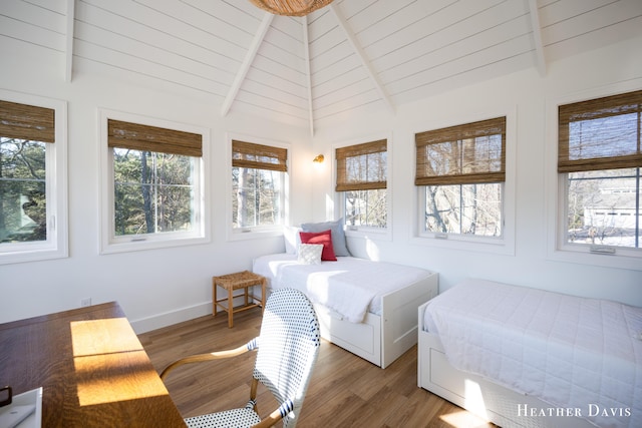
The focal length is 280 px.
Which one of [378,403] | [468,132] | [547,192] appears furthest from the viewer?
[468,132]

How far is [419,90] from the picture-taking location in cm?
296

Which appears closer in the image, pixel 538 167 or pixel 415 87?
pixel 538 167

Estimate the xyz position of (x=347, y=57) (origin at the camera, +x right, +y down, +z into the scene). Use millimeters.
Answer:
(279, -1642, 2982)

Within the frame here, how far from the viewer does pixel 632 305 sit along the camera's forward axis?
1997 mm

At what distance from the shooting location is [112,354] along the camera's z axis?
3.55 feet

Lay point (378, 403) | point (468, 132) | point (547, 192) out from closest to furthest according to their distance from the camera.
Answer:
point (378, 403)
point (547, 192)
point (468, 132)

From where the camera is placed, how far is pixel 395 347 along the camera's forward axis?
2.34m

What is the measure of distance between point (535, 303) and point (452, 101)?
193cm

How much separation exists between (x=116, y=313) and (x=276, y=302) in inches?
34.1

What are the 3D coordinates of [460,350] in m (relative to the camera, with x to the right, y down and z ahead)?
(0.87, 0.85, 1.76)

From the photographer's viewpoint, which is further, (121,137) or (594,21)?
(121,137)

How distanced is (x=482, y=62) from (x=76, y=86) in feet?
11.5

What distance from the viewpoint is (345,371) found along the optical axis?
2.21 metres

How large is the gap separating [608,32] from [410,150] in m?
1.63

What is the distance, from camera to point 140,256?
9.11 feet

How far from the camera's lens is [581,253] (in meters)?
2.18

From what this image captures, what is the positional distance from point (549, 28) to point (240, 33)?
99.9 inches

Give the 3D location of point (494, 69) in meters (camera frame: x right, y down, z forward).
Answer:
(1.52, -1.27, 2.50)

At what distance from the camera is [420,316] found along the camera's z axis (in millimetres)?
2010

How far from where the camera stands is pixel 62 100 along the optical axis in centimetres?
235

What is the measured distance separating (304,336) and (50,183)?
8.67ft

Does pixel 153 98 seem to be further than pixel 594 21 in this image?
Yes
